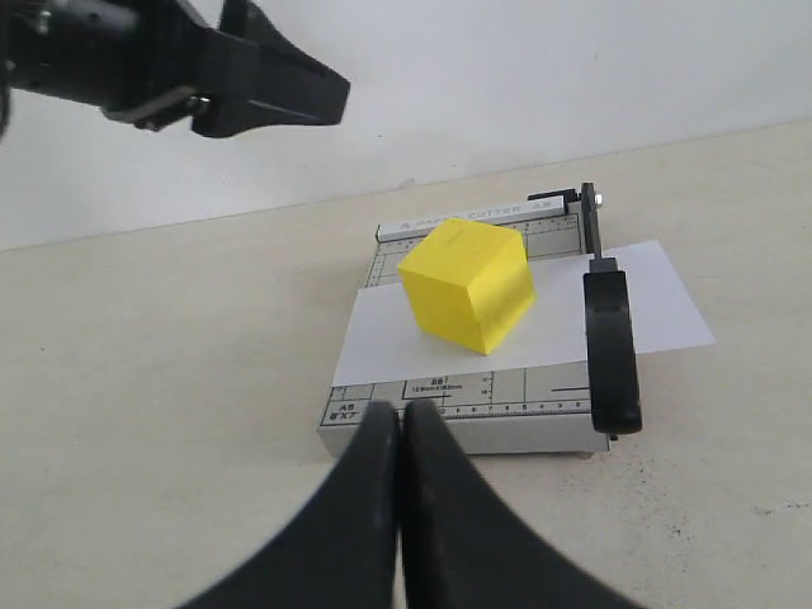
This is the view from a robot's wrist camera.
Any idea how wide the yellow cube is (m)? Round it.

It's about 0.10 m across.

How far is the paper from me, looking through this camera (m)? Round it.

It's roughly 0.44 m from the lens.

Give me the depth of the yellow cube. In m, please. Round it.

Estimated at 0.38 m.

